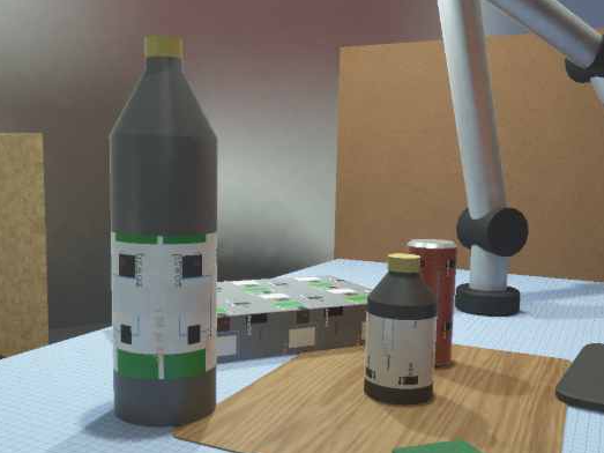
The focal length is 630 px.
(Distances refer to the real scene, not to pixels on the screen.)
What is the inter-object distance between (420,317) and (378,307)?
1.52 inches

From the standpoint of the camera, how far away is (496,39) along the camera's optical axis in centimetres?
132.4

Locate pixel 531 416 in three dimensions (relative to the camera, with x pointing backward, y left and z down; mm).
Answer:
(-550, -199, 165)

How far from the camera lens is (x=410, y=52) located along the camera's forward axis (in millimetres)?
1403

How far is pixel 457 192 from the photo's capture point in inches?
54.27

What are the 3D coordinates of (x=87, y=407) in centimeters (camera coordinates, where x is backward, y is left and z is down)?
(-54.6, 18.8, 15.8)

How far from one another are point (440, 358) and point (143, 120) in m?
0.397

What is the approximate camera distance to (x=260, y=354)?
0.698 meters

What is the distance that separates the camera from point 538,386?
2.063 ft

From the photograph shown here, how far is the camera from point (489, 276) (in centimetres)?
95.1

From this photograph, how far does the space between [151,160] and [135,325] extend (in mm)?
131

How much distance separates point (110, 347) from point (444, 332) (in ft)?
1.247

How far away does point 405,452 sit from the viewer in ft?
1.364

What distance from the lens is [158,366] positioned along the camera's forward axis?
0.500 m
